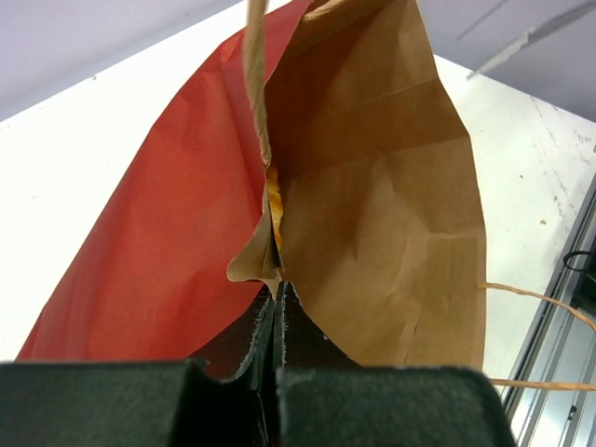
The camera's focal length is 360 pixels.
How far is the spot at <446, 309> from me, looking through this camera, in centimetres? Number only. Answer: 29.6
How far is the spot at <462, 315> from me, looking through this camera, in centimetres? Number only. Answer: 28.8
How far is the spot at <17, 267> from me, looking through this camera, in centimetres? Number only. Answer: 38.4
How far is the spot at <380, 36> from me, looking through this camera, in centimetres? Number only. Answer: 24.8
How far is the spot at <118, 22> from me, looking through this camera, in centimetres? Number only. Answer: 59.1
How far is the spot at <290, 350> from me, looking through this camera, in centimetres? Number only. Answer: 8.0
